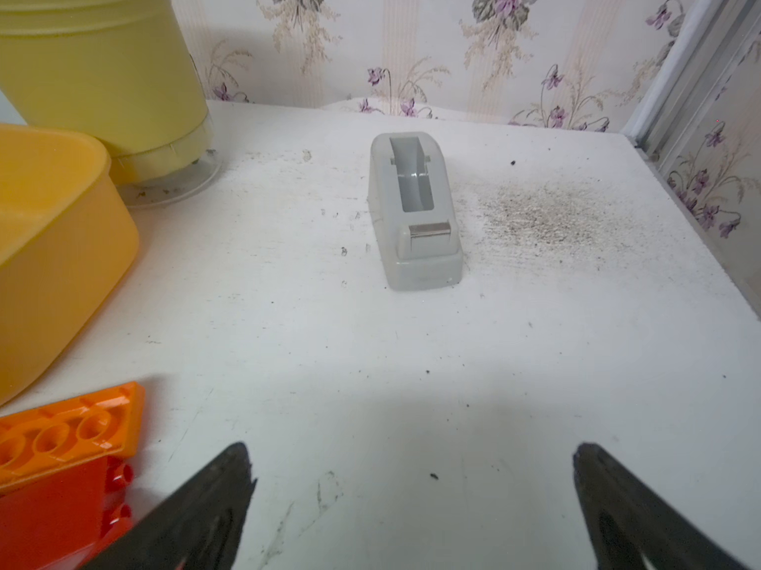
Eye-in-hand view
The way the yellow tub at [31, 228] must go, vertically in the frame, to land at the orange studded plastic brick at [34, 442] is down.
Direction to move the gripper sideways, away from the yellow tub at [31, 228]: right.
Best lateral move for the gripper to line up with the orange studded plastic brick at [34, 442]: left.
